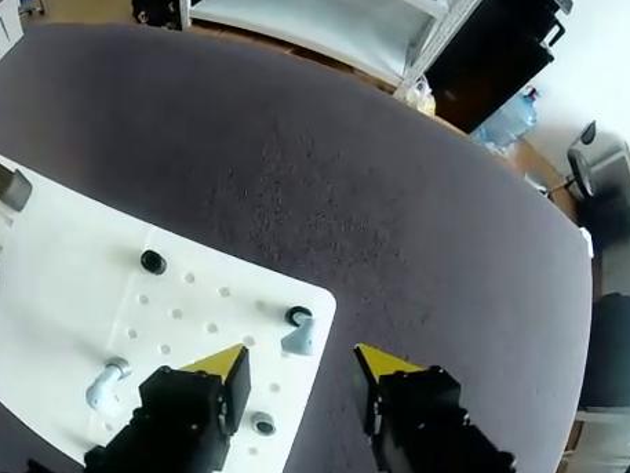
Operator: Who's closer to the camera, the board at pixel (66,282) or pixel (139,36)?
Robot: The board at pixel (66,282).
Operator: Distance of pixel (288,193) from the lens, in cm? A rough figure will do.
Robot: Roughly 18 cm.
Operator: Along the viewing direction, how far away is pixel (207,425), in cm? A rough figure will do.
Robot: Roughly 6 cm.
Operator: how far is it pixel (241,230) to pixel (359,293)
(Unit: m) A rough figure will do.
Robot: Roughly 0.08 m.
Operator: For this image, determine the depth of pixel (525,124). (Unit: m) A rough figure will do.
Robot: Roughly 1.11 m.
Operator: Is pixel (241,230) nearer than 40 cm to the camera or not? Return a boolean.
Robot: True
